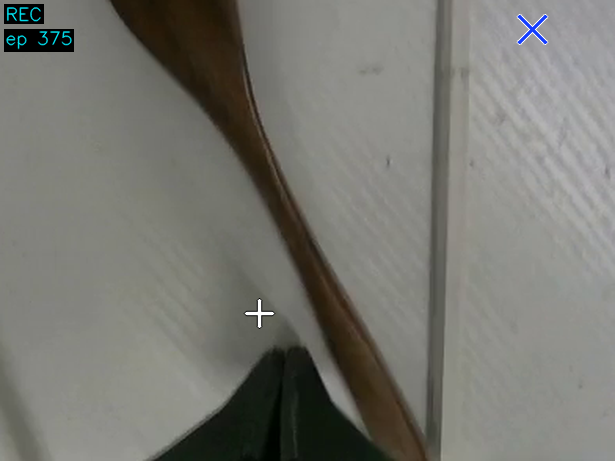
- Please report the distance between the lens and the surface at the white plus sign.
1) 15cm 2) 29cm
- 1)
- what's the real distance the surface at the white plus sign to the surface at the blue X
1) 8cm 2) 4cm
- 1)
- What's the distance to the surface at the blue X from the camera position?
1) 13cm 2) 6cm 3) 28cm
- 1)
